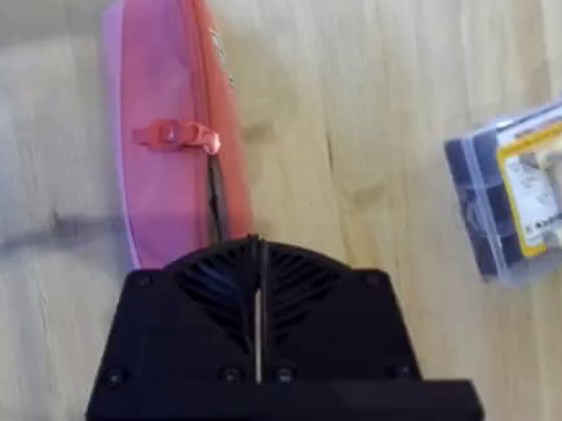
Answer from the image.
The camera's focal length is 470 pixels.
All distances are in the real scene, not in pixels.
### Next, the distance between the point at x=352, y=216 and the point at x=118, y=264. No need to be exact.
Just about 188 mm.

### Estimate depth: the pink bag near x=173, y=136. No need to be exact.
255 mm.

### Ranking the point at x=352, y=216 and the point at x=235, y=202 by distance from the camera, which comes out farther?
The point at x=352, y=216 is further.

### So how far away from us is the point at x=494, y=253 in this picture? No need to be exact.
Roughly 406 mm from the viewpoint.

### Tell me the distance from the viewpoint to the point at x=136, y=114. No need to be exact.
Estimated at 288 mm.

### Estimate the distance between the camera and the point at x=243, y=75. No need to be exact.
About 359 mm.

